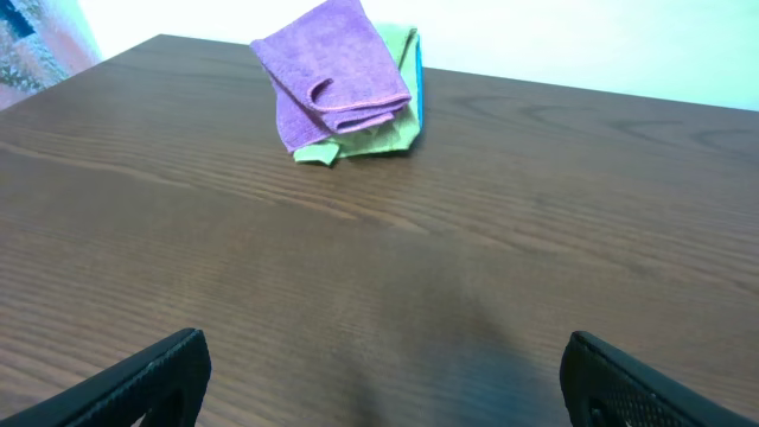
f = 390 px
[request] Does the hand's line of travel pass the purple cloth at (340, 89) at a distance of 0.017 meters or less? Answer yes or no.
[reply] no
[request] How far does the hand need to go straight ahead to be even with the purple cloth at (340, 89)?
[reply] 27.9 centimeters
